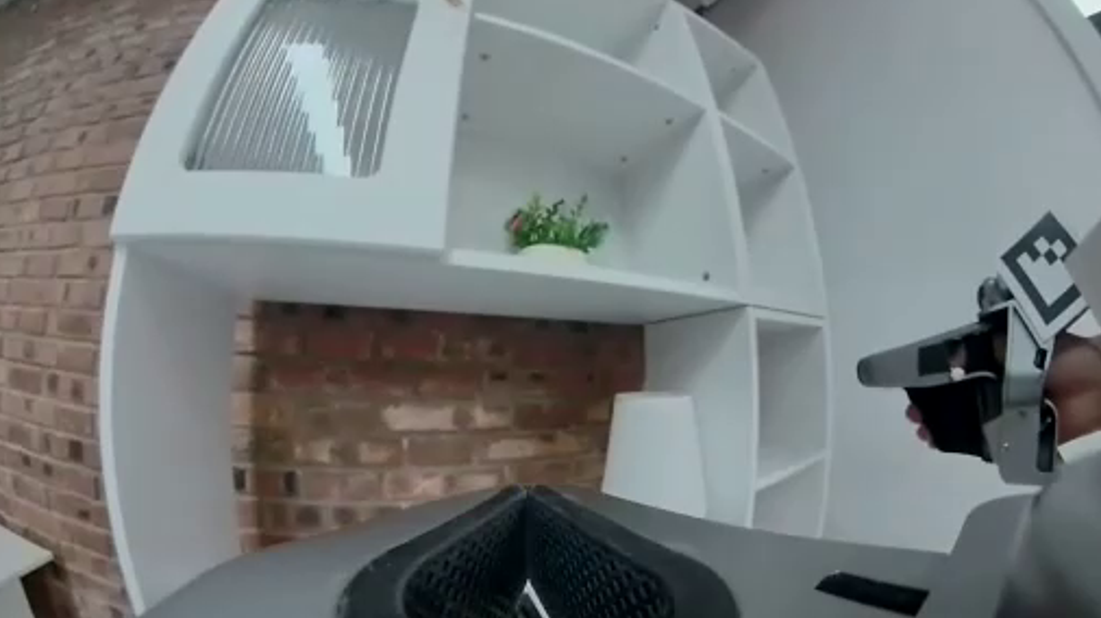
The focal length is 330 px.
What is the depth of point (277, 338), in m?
0.465
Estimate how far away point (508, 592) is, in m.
0.088
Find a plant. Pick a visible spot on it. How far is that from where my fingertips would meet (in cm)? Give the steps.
Where the fingertips would meet: at (540, 474), depth ≈ 11.0 cm
Plant: at (558, 227), depth ≈ 47.9 cm
Ahead = object depth - fingertip depth = 47.9 - 11.0 = 36.9 cm
Right of the fingertips ≈ 5.3 cm
Down from the fingertips ≈ -19.6 cm
Straight-line distance = √(ahead² + right² + down²) = √(36.9² + 5.3² + (-19.6)²) = 42.1 cm
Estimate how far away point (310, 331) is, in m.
0.484
